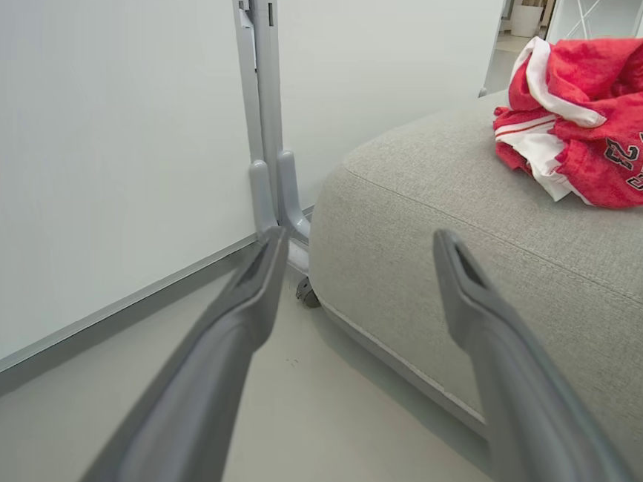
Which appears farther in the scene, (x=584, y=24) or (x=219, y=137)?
(x=584, y=24)

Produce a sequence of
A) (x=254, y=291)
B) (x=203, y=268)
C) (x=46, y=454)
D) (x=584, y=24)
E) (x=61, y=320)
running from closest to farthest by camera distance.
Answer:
(x=254, y=291)
(x=46, y=454)
(x=61, y=320)
(x=203, y=268)
(x=584, y=24)

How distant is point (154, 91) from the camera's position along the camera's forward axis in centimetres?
51.7

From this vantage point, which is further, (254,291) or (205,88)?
(205,88)

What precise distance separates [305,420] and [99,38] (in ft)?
1.882

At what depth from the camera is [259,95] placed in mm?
650

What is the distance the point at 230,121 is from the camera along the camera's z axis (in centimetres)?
62.3

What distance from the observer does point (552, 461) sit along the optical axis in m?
0.051

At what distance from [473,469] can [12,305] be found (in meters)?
0.657

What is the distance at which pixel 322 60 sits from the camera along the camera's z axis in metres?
0.697

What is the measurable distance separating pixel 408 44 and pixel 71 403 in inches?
38.47

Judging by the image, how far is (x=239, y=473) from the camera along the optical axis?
477mm

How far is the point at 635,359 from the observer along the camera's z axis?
0.274 metres

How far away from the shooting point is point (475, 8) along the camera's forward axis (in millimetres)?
989

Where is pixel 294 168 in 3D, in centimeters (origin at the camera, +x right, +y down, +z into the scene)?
(-5.6, -15.2, 76.2)

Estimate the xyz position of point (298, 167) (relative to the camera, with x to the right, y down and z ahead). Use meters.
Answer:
(-0.048, -0.160, 0.783)

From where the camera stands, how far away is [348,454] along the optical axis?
493 mm

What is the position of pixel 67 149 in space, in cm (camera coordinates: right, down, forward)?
(-32.5, -11.8, 47.4)

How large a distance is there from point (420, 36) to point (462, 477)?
0.928 m

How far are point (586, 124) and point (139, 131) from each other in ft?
1.821

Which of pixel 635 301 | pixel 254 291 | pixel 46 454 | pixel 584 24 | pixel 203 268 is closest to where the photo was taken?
pixel 254 291

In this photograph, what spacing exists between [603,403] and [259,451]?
408 millimetres
